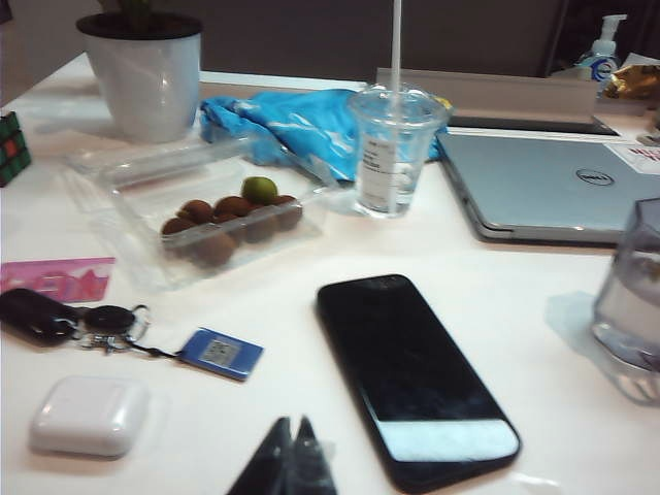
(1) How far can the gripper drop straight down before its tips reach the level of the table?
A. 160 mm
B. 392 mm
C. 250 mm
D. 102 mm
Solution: A
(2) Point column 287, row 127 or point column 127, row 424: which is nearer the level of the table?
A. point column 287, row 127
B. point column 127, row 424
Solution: B
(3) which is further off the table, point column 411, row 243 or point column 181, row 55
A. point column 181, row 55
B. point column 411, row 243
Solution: A
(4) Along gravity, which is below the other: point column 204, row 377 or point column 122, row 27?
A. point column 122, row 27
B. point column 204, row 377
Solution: B
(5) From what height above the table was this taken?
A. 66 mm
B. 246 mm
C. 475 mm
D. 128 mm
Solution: B
